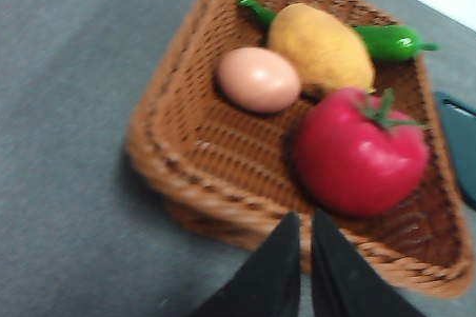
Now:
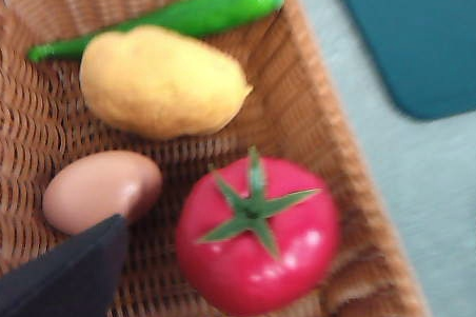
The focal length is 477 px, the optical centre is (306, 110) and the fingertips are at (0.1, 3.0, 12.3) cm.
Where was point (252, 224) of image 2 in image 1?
[377, 119]
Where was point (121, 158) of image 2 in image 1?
[283, 63]
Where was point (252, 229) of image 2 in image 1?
[376, 121]
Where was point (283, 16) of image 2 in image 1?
[412, 64]
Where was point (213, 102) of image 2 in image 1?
[355, 72]
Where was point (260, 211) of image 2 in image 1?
[384, 119]
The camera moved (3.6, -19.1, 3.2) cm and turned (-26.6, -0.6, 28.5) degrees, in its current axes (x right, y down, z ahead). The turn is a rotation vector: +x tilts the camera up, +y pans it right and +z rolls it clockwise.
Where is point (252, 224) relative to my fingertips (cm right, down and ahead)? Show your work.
Match in image 1: (377, 119)
Lens distortion: small
Without the rotation = (377, 119) rotated by (26.6, 0.6, -28.5) degrees = (327, -151)
Disparity in y = -151 - 224 = -375 px
Pixels from centre = -151 - 110 = -261 px
Depth = (focal length · move down - pixels from centre · move ahead) / disparity = (477 · (-19.1) - (-261) · 3.2) / (-375) = (-9110.7 - (-835.2)) / (-375) = -8275.5 / (-375) = 22.1 cm
Right of the camera = (x - centre x) · depth / focal length = (252 - 306) · 22.1 / 477 = -2.5 cm
Down from the camera = (y - centre y) · depth / focal length = (224 - 110) · 22.1 / 477 = 5.3 cm
From the fingertips = (right, down, depth) - fingertips = (-2.5, 5.3, 22.1) - (0.1, 3.0, 12.3) = (-2.6, 2.3, 9.8) cm
Between the fingers? no
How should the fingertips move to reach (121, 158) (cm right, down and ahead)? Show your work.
Match in image 1: (283, 63)
Lens distortion: small
Without the rotation = (283, 63) rotated by (26.6, 0.6, -28.5) degrees = (201, -160)
Disparity in y = -160 - 158 = -318 px
Pixels from centre = -160 - 110 = -270 px
Depth = (focal length · move down - pixels from centre · move ahead) / disparity = (477 · (-19.1) - (-270) · 3.2) / (-318) = (-9110.7 - (-864)) / (-318) = -8246.7 / (-318) = 25.9 cm
Right of the camera = (x - centre x) · depth / focal length = (121 - 306) · 25.9 / 477 = -10.0 cm
Down from the camera = (y - centre y) · depth / focal length = (158 - 110) · 25.9 / 477 = 2.6 cm
From the fingertips = (right, down, depth) - fingertips = (-10.0, 2.6, 25.9) - (0.1, 3.0, 12.3) = (-10.1, -0.4, 13.6) cm
Between the fingers? no
